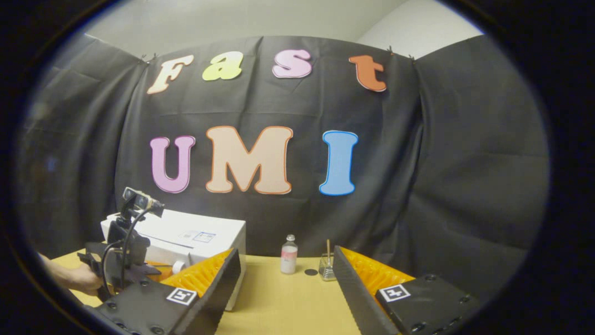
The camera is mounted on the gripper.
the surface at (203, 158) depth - 68.2 cm
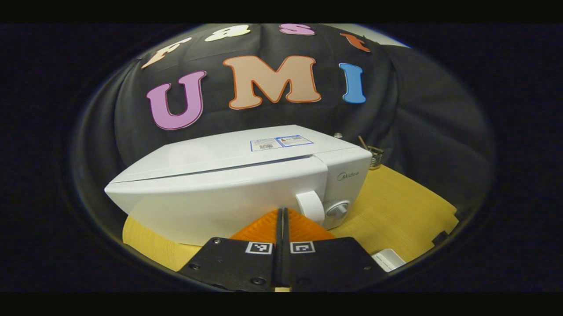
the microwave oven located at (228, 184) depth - 11.3 cm
